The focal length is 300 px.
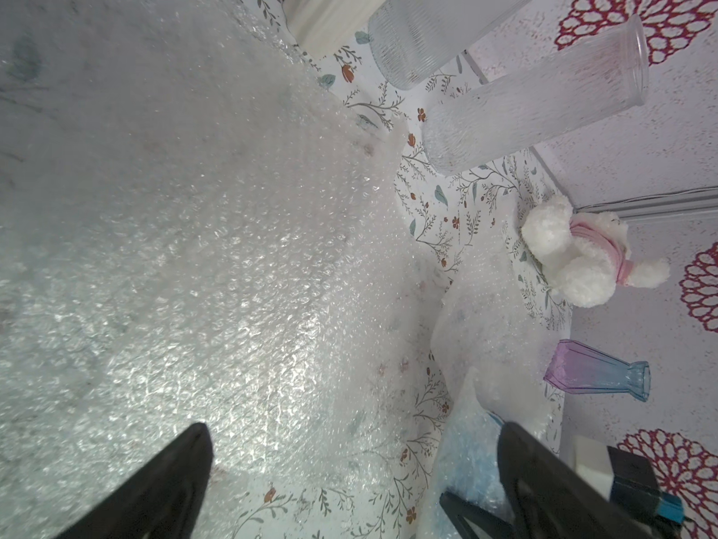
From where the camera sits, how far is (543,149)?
62.7 cm

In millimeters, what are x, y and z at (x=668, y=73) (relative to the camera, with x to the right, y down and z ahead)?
(459, -271, 444)

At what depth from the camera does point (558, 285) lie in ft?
1.572

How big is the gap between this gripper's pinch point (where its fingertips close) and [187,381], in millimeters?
169

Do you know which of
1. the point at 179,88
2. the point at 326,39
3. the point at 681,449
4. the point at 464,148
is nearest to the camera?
the point at 179,88

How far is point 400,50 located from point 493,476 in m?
0.399

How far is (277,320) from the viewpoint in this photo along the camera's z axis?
25.2cm

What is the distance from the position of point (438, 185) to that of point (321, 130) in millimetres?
174

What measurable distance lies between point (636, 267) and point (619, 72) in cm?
42.7

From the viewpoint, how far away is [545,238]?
18.73 inches

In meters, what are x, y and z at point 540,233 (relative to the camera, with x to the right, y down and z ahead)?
(0.286, -0.053, 0.474)

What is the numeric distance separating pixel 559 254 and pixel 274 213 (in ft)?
1.559

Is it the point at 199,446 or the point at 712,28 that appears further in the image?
the point at 712,28

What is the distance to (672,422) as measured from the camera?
591 millimetres

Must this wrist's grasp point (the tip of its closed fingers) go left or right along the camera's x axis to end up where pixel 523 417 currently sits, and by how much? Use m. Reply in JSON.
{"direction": "right", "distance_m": 0.143}

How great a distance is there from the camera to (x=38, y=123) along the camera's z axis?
168 millimetres

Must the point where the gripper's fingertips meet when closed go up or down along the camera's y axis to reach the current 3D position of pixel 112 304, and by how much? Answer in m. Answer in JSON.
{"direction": "up", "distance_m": 0.029}

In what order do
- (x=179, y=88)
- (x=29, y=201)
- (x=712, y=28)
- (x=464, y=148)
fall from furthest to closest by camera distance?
(x=712, y=28) > (x=464, y=148) > (x=179, y=88) > (x=29, y=201)

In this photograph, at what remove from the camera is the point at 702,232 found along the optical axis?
63.6 cm

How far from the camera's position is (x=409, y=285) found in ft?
1.145

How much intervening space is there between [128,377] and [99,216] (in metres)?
0.096

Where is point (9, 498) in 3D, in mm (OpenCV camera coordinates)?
(-187, 115, 161)

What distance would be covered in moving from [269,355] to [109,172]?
159 millimetres

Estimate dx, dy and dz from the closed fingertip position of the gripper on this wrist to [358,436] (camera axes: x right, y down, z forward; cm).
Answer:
(-0.1, 10.7, 20.7)

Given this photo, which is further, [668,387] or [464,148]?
[668,387]

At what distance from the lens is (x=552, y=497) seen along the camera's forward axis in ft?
0.233

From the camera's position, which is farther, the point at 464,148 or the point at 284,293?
the point at 464,148
